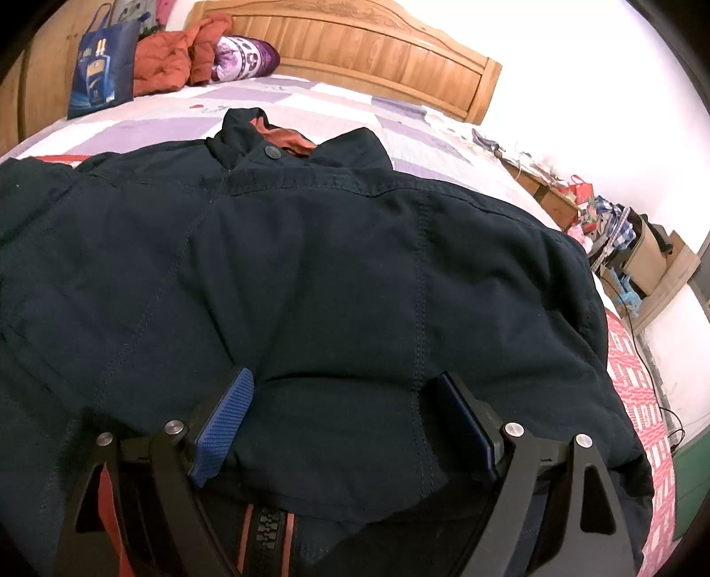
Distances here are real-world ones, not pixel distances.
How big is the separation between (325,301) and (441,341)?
0.06 metres

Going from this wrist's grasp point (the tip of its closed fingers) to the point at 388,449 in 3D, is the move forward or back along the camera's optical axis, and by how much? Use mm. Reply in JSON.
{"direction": "back", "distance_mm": 34}

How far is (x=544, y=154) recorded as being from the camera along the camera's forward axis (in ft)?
4.49

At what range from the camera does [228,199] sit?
155mm

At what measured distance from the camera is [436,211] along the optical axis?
0.473ft

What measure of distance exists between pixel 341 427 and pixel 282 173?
0.494 ft

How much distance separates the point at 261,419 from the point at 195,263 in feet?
0.30

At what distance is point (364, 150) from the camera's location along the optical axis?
0.26 metres

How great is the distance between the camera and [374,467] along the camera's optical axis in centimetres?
9.0

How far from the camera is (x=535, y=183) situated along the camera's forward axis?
51.18 inches

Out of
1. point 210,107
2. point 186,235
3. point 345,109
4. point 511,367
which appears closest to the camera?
point 511,367

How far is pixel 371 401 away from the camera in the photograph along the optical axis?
0.11 meters

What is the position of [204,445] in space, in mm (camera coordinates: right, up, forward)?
(-42, -43, 62)

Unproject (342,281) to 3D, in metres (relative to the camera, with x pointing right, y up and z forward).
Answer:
(-0.003, 0.008, 0.130)

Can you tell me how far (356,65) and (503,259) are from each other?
5.482 feet

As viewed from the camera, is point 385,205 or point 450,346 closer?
point 450,346

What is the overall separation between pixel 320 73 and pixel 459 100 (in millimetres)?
851

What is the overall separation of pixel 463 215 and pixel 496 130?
1.79 meters

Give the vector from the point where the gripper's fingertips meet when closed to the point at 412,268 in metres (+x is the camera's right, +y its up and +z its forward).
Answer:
(0.031, 0.052, 0.008)

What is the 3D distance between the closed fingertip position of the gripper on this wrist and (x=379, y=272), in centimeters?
5.1

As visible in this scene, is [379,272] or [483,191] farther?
[483,191]

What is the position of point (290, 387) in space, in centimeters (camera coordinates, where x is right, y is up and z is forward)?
(-2.6, -3.9, 11.3)

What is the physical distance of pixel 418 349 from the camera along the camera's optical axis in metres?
0.12

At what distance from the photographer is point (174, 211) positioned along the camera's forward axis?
0.491 ft

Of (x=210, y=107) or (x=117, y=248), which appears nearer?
(x=117, y=248)

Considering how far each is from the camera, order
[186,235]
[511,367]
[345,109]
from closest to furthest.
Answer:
[511,367] → [186,235] → [345,109]

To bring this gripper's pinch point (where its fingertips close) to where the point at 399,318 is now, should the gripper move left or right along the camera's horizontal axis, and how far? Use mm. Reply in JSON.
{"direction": "right", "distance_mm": 22}
